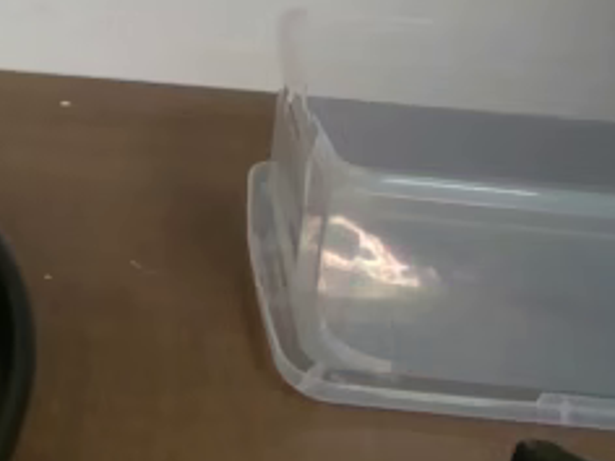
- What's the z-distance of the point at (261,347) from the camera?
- Roughly 15.2 inches.
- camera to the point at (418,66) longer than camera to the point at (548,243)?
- Yes.
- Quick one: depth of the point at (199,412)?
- Roughly 13.6 inches.
